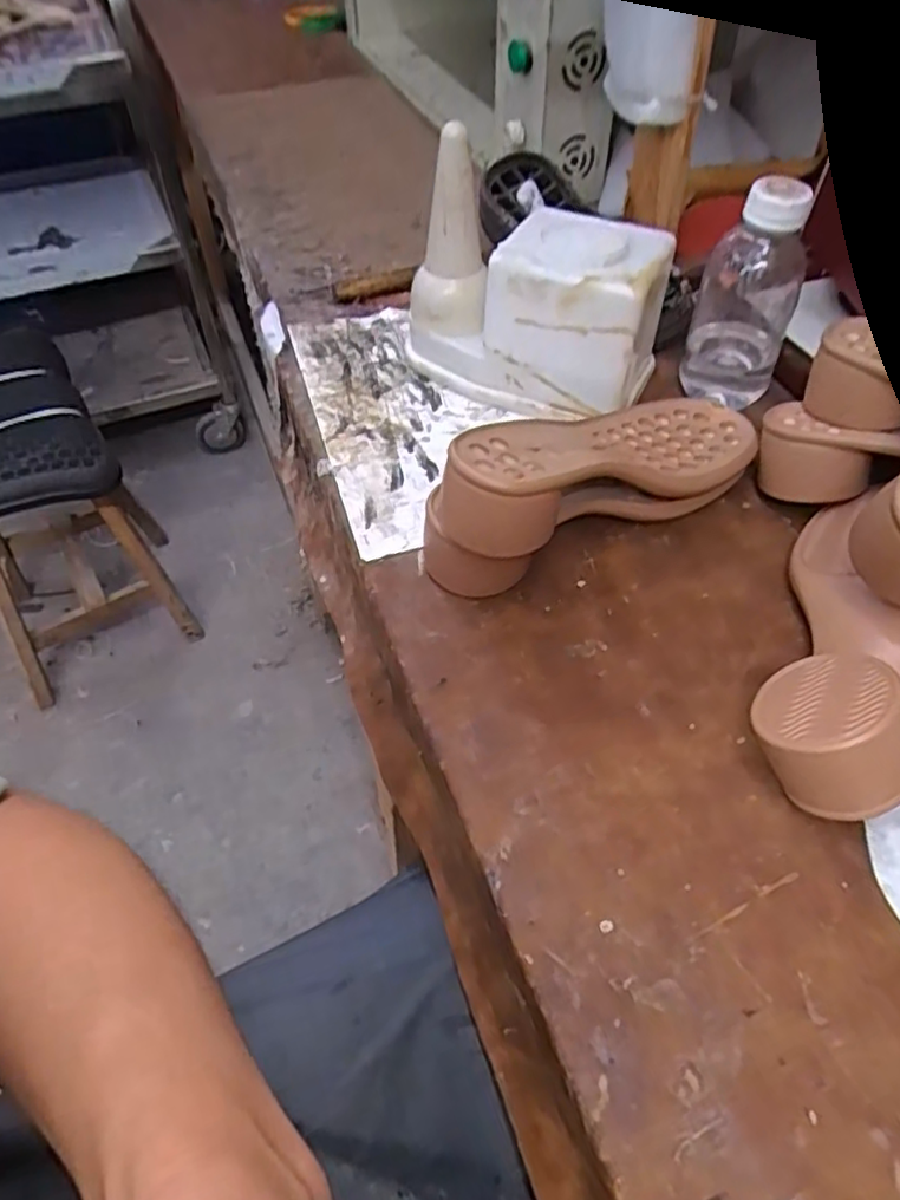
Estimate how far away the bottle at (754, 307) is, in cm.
56.3
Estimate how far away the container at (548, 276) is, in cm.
57.5
